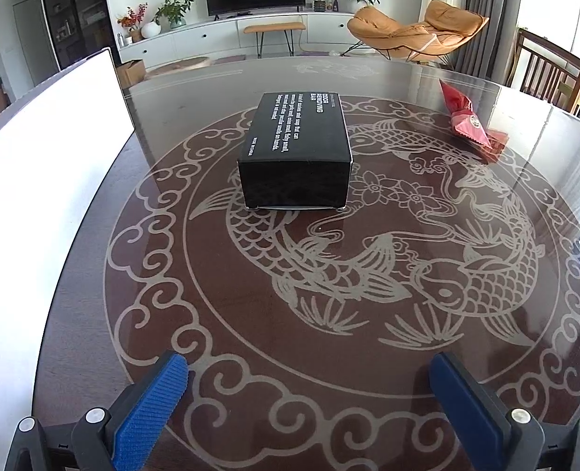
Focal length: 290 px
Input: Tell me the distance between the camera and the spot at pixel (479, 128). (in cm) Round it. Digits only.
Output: 21
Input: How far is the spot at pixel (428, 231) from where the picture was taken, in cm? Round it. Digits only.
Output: 15
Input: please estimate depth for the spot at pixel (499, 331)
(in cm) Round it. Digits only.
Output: 11
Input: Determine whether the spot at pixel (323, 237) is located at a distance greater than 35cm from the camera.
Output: no
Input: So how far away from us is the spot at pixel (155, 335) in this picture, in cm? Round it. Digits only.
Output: 12
